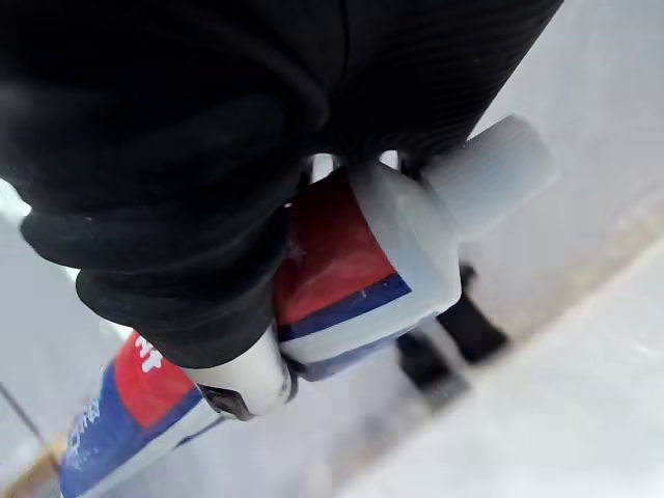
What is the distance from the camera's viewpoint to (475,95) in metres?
0.069

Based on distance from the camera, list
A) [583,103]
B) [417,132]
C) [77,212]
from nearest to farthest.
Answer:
1. [77,212]
2. [417,132]
3. [583,103]

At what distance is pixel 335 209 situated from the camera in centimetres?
7.6

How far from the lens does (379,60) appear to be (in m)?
0.060

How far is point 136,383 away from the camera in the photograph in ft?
0.321

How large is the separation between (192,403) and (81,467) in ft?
0.236

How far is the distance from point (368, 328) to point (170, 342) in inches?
1.76

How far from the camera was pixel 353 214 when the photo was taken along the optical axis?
2.94 inches

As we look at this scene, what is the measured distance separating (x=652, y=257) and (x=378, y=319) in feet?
1.143

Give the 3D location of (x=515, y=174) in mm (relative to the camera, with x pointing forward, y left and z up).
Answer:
(76, -46, 21)

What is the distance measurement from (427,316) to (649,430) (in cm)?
29.7

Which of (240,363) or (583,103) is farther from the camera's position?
(583,103)

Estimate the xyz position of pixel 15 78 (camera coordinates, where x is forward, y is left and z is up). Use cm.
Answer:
(4.0, 4.0, 2.4)

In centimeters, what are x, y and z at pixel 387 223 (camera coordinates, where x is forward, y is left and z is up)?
(7.2, -1.5, 0.9)

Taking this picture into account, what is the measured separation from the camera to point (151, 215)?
0.052 m

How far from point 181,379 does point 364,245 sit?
0.063 metres

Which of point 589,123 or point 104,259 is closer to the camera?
point 104,259

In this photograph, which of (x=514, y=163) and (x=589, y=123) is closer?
(x=514, y=163)

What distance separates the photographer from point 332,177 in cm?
7.9

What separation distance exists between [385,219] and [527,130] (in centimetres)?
4.4

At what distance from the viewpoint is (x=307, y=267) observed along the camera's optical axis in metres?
0.075

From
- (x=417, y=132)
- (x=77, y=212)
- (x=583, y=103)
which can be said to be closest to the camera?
(x=77, y=212)

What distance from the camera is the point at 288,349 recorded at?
3.23 inches
